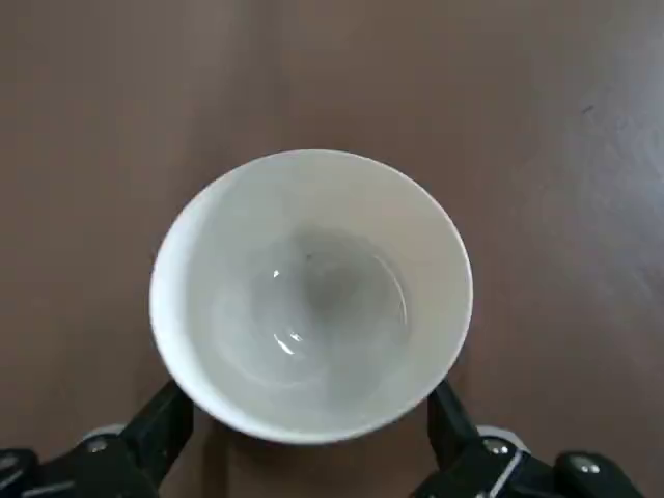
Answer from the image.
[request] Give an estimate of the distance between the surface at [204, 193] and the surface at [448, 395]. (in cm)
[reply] 11.9
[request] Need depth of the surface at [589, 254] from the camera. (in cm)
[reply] 20.9
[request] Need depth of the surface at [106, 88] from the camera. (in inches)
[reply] 10.3
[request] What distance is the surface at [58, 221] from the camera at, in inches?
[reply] 8.4
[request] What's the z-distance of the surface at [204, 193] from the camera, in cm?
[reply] 16.4
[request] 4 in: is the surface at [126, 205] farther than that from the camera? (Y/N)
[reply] Y
